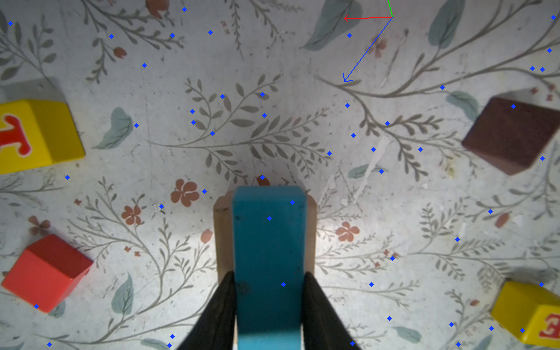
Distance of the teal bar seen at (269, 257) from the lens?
~75 millimeters.

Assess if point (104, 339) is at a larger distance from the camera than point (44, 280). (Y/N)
Y.

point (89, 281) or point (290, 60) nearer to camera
Point (290, 60).

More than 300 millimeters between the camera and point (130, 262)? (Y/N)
N.

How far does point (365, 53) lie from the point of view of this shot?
~105 millimeters.

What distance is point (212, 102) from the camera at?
~109 millimeters.

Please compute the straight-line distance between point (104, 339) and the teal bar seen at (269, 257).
~159 millimeters.

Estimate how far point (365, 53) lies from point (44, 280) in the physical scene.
~218 millimeters.

